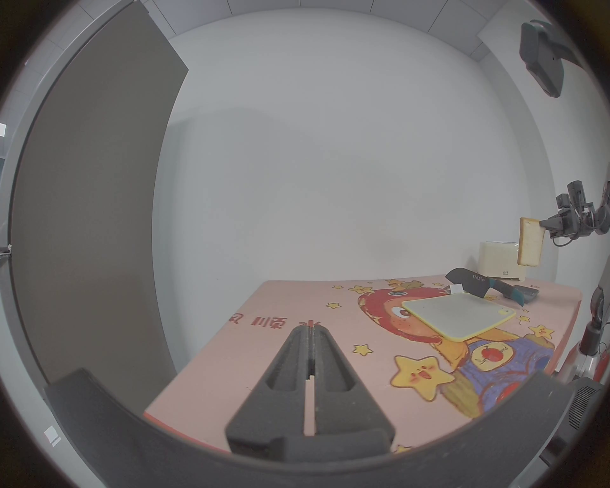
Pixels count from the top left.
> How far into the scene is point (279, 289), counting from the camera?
52.8 centimetres
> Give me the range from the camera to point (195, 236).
63.0 centimetres
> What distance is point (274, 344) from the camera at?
23.7 centimetres
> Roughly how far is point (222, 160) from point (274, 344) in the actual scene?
70.9 centimetres
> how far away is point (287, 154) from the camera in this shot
62.0 centimetres
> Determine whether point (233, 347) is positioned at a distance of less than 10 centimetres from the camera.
No
